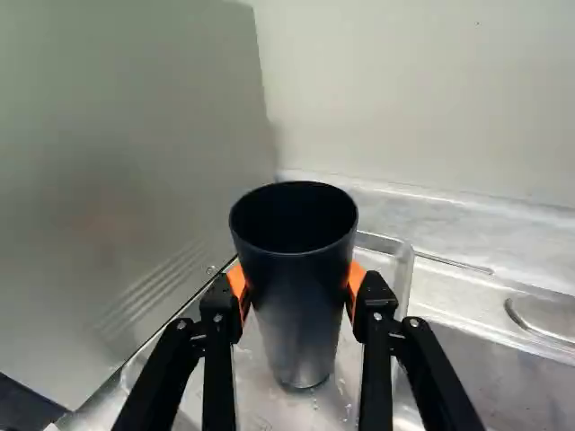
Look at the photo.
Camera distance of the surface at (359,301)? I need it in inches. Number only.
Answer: 5
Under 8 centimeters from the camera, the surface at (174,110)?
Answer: No.
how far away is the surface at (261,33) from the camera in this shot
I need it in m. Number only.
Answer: 0.32
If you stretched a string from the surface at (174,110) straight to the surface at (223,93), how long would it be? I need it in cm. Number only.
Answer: 7
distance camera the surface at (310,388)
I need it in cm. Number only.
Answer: 21
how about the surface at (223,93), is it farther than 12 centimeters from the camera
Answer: Yes.
